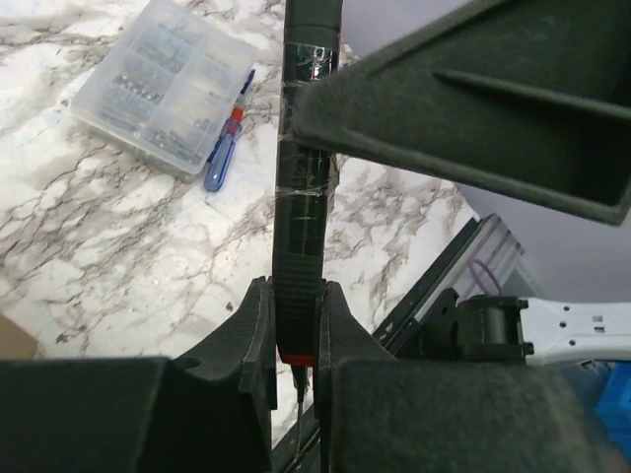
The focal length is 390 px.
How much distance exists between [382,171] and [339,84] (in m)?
0.522

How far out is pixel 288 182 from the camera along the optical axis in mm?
118

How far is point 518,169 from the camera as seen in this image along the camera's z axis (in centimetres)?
9.6

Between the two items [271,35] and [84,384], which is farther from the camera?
[271,35]

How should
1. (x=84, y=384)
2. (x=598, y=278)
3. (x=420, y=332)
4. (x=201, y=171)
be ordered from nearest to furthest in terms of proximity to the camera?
1. (x=84, y=384)
2. (x=201, y=171)
3. (x=420, y=332)
4. (x=598, y=278)

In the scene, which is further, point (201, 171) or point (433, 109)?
point (201, 171)

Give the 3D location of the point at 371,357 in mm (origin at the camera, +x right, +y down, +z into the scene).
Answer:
(10, 23, 76)

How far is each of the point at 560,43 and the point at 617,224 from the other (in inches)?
1.75

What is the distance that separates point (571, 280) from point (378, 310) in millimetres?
395

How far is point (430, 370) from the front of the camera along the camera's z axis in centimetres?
3.3

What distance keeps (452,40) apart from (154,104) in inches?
15.49

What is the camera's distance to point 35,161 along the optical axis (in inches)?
14.63

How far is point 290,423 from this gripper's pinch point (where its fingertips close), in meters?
0.050

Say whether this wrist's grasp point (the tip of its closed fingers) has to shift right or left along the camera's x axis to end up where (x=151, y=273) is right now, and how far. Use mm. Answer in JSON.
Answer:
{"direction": "left", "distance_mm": 162}

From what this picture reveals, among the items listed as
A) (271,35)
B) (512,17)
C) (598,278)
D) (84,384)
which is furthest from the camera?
(598,278)

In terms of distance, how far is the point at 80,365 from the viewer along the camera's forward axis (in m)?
0.033

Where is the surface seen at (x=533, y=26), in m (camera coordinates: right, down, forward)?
(0.051, -0.051, 0.090)

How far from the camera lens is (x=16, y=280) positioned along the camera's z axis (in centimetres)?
33.3

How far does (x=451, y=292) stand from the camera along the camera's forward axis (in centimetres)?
58.0

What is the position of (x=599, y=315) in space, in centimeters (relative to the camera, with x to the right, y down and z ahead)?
(27.6, 7.3, 37.5)

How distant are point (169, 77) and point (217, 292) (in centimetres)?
24.6

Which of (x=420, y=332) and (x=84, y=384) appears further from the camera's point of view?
(x=420, y=332)

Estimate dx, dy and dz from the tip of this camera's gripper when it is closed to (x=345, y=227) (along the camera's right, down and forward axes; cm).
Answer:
(4.3, -3.8, 38.2)

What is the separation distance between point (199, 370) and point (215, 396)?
25 mm

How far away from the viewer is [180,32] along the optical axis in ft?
1.498

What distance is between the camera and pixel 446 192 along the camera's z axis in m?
0.663

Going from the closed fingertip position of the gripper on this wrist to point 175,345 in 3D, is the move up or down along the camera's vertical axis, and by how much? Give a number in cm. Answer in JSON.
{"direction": "down", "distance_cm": 8.3}
